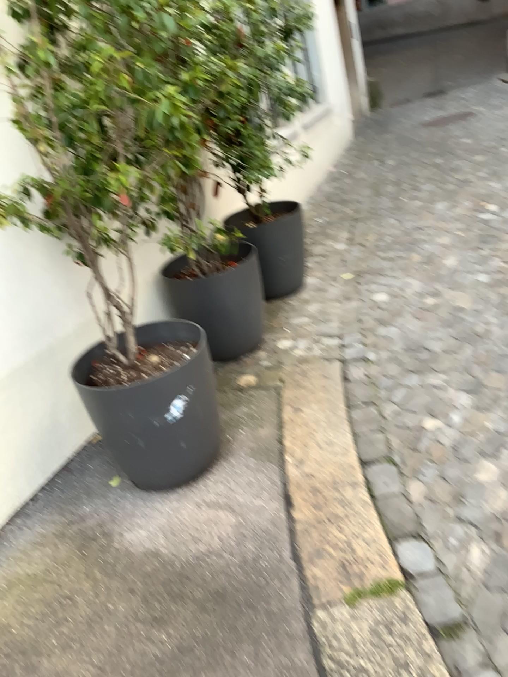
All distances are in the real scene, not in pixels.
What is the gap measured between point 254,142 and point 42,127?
1081 mm

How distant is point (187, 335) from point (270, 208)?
4.95 feet

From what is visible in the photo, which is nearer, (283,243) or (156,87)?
(156,87)

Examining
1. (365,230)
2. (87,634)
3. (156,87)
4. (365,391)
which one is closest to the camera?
(87,634)

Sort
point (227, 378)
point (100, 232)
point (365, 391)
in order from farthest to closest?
point (227, 378)
point (365, 391)
point (100, 232)

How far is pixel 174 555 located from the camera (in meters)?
1.95

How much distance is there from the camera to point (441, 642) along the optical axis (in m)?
1.51

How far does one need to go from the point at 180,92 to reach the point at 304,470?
1.51 meters

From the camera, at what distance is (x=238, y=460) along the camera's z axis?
2344 millimetres

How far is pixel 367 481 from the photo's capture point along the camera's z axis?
2.08 m

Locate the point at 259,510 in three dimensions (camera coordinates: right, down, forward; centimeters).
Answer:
(2, 63, 206)

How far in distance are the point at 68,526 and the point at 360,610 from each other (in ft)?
3.86

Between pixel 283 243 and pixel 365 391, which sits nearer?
pixel 365 391

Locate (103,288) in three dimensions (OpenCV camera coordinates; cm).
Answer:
(-60, -19, 222)

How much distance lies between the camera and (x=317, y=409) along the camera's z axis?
100 inches

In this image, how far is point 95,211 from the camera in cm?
212

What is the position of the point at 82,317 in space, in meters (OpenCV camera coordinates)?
(-0.84, -0.09, 2.74)

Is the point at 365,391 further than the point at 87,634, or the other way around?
the point at 365,391

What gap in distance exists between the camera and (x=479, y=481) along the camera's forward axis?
194 cm

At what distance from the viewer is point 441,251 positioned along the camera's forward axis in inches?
151

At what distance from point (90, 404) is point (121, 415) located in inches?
5.1

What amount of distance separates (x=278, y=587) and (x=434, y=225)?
11.0ft

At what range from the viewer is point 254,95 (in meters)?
2.98
